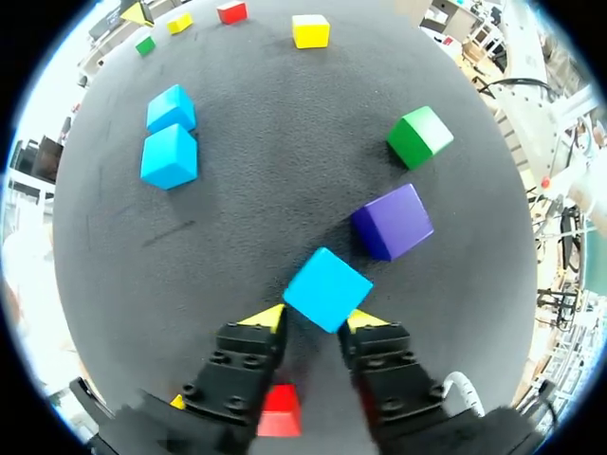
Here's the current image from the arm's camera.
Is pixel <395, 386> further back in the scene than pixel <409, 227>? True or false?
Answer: false
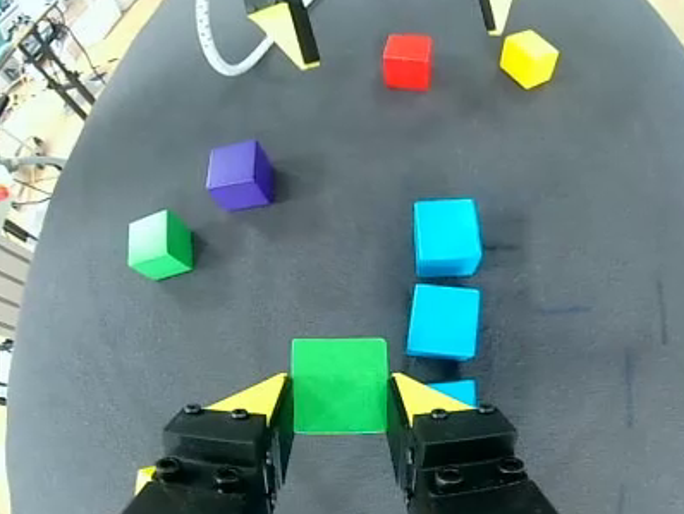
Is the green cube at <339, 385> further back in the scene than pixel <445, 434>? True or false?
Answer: true
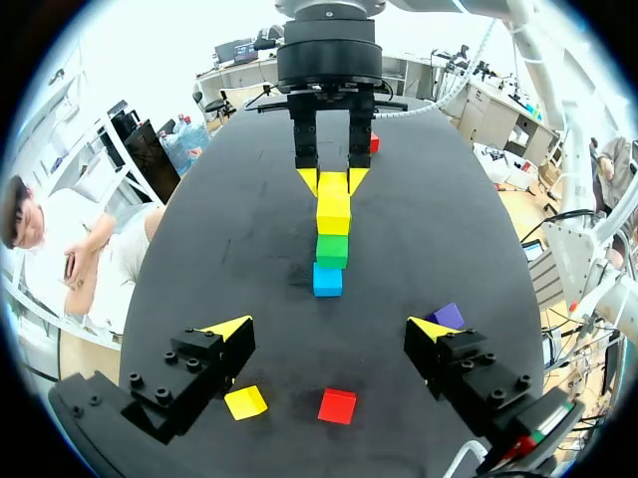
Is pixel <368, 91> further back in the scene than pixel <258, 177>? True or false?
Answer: false
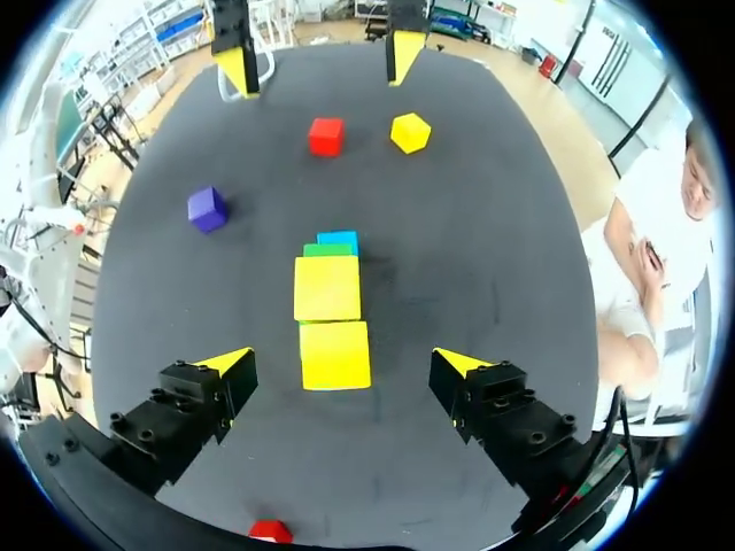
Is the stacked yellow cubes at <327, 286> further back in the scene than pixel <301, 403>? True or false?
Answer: false
